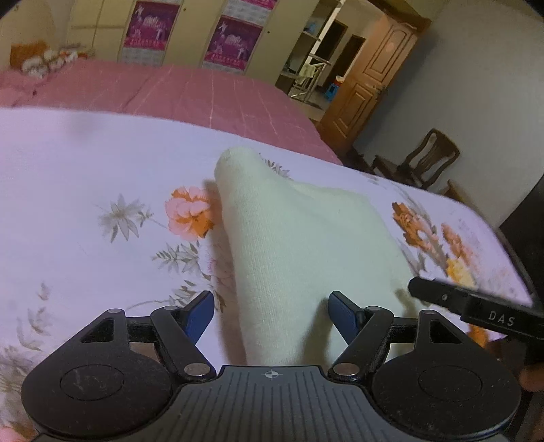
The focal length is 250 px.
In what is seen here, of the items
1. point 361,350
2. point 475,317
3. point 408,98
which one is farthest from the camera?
point 408,98

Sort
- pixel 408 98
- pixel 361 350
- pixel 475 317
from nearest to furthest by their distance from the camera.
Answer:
pixel 361 350
pixel 475 317
pixel 408 98

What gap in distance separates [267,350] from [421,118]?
271.0 centimetres

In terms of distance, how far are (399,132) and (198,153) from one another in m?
2.634

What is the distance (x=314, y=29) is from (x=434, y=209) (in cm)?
251.7

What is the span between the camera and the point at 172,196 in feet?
0.781

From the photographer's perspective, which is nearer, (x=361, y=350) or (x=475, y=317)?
(x=361, y=350)

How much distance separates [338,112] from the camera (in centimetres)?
291.8

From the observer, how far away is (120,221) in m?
0.197

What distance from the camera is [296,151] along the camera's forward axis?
106.4cm

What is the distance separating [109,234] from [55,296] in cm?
7.2

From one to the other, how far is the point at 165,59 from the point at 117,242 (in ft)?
7.364

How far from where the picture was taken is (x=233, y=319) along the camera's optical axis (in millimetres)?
178

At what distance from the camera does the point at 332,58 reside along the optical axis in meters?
4.764

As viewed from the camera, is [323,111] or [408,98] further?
[323,111]

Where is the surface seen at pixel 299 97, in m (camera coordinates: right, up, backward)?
(0.514, 2.469, -4.035)

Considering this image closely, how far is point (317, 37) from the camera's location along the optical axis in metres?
2.042

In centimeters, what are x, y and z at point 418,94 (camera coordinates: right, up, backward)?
(152.9, 146.8, -200.3)

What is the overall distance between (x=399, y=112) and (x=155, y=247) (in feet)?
9.372

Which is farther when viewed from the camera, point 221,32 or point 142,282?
point 221,32

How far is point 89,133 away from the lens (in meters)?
0.236

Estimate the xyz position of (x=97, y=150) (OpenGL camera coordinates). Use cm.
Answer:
(-19.5, 9.7, -22.8)

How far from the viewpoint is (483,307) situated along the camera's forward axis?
5.61 inches
